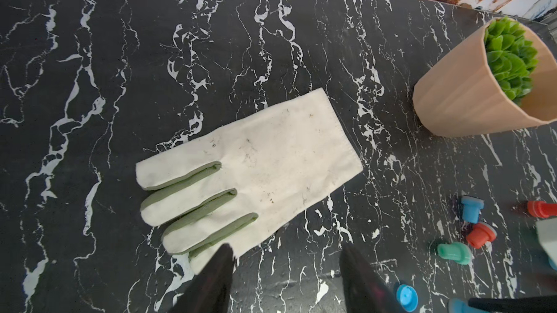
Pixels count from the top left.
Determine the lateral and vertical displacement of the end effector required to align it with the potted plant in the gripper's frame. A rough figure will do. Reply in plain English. Just 9 inches to the right and 1 inch up.
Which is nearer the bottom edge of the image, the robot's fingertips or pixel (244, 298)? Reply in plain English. Pixel (244, 298) is nearer the bottom of the image than the robot's fingertips.
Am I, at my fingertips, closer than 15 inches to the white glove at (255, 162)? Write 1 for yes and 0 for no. 1
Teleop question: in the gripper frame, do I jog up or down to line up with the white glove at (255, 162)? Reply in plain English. In the end effector's frame, pointing straight at the white glove at (255, 162) requires the gripper to move down.
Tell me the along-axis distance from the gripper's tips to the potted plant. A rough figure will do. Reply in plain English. Estimated 7 inches.
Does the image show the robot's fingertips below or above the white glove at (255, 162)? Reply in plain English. The robot's fingertips appear below the white glove at (255, 162) in the image.
